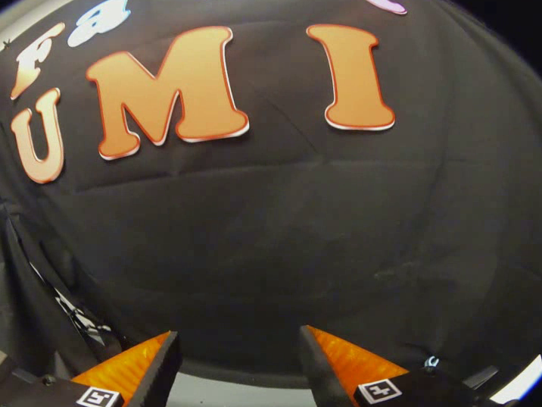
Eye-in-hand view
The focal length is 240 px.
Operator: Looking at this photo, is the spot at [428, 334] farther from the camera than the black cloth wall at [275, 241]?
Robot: yep
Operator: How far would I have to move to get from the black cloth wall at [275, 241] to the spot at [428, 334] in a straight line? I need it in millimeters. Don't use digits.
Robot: eight hundred ten millimetres
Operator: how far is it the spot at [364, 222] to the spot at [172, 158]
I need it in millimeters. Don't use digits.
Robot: four hundred eighty-six millimetres
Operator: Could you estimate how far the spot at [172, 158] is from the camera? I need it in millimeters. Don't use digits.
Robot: five hundred nineteen millimetres
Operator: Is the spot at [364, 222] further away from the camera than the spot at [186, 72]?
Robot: yep
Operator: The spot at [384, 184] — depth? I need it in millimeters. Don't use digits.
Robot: five hundred forty-four millimetres
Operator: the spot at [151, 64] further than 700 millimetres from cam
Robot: nope
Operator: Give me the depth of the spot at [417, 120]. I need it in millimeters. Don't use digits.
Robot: four hundred ninety-five millimetres
